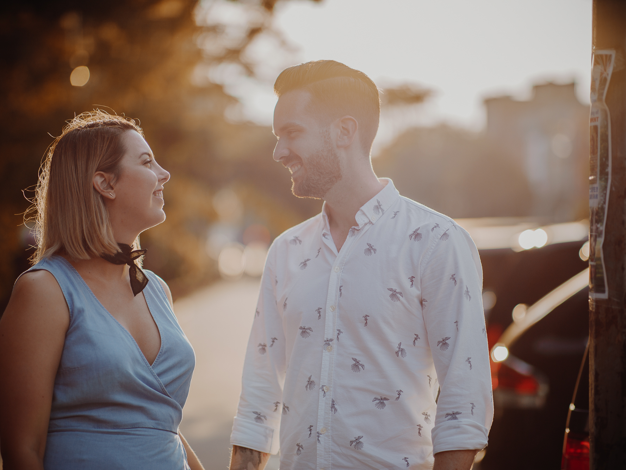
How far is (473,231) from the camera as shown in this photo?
23.9ft

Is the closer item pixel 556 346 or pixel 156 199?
pixel 156 199

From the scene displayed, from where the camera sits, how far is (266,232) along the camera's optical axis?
49.8 metres

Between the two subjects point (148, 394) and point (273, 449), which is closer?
point (148, 394)

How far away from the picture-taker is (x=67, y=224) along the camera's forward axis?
2.11 m

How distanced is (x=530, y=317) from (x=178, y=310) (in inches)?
555

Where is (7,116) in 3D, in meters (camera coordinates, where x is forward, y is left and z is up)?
(9.20, 5.09, 1.97)

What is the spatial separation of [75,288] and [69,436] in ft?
1.70

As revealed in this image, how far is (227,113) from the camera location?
16.8 metres

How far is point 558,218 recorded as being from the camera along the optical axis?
45504mm

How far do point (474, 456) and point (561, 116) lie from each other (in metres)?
70.8

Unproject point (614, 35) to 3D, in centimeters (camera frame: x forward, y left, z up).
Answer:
(183, -98, 65)

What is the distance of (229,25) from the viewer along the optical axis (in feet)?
40.1

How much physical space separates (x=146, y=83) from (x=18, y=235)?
4.49m

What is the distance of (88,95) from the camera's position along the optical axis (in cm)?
1002

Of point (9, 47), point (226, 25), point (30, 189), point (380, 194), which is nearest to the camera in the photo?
point (380, 194)

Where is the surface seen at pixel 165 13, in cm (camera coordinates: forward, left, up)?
(962, 256, 384)

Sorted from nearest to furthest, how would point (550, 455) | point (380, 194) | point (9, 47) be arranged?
point (380, 194)
point (550, 455)
point (9, 47)

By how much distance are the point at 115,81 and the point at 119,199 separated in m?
8.81

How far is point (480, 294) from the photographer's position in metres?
2.10

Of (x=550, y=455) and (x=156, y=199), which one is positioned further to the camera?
(x=550, y=455)

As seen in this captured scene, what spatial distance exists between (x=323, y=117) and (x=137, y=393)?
1.36m

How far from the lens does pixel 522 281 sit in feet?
17.2
